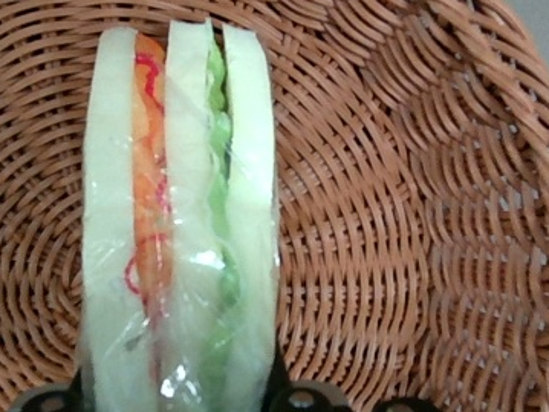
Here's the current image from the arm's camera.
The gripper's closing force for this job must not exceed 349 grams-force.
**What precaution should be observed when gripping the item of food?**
Grip it gently to avoid crushing it.

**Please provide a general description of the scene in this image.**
A sandwich in clear plastic film, with pale bread and layers of orange and green filling, is seen in front of a brown woven wicker basket. Dark parts of what appears to be a gripper are visible along the bottom edge of the image.

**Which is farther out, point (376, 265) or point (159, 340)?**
point (376, 265)

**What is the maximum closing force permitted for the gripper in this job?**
349 grams-force

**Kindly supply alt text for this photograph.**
A plastic-wrapped sandwich with colourful fillings against a woven wicker basket.

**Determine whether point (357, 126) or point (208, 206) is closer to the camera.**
point (208, 206)

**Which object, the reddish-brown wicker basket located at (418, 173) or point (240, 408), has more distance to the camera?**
the reddish-brown wicker basket located at (418, 173)

